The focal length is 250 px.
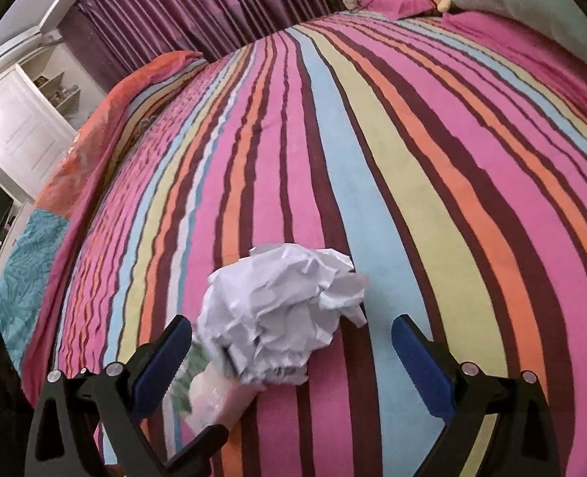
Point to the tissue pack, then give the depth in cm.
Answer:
(212, 391), 10.9 cm

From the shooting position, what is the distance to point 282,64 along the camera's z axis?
1.419 feet

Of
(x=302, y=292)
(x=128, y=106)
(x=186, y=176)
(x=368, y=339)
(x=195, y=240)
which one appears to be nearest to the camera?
(x=302, y=292)

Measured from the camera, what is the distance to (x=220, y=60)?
0.96 metres

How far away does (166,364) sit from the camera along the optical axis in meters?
0.08

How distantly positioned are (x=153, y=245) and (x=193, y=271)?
9.2 centimetres

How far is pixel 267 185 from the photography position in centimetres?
21.7

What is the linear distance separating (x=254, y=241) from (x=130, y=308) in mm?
162

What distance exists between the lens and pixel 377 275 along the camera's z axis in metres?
0.14

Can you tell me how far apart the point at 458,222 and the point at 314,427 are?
14.5 cm

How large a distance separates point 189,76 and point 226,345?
3.893 ft

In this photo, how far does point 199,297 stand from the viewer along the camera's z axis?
181mm

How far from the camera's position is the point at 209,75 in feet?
2.40

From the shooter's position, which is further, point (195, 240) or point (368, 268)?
point (195, 240)

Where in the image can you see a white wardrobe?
(17, 120)

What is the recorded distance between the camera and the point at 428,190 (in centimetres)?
14.9

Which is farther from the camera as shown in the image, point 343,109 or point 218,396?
point 343,109

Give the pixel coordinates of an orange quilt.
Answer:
(86, 145)

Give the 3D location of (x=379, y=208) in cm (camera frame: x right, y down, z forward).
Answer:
(5.8, -2.1, 15.8)

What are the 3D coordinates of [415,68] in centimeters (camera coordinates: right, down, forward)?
(16.2, -23.0, 24.4)
